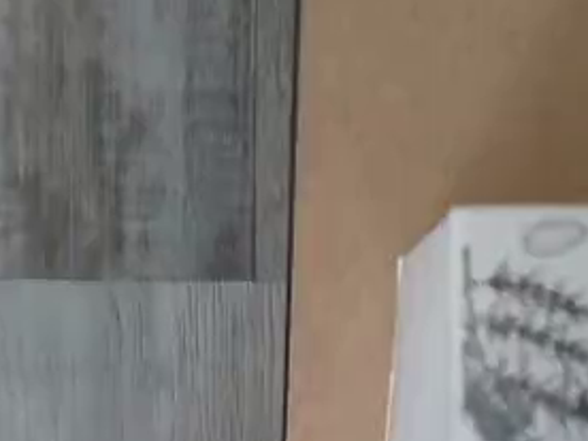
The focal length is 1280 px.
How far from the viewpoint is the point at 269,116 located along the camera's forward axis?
373 mm

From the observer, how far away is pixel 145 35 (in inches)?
14.82

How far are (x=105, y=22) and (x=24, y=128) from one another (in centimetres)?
3.8

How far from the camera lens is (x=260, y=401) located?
14.47 inches

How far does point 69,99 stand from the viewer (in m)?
0.377

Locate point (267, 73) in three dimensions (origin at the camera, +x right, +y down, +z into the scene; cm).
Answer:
(-0.8, -4.2, 37.3)

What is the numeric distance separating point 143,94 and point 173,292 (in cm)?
5.8

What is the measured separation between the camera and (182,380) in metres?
0.370

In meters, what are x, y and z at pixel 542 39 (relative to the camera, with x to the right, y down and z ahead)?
(0.057, -0.042, 0.293)

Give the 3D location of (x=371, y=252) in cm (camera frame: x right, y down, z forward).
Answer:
(1.8, 0.7, 29.3)

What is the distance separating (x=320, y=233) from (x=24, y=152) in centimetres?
11.9

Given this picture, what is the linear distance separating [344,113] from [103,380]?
0.122 m

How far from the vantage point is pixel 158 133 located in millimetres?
374

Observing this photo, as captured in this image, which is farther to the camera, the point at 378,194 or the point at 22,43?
the point at 22,43

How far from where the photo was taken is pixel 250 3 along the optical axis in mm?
375

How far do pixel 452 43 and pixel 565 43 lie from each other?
0.085ft

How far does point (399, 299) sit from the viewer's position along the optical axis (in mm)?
282

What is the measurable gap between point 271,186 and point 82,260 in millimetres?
58

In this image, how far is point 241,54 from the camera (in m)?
0.374

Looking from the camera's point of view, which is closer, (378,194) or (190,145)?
(378,194)

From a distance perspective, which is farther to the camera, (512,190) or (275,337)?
(275,337)
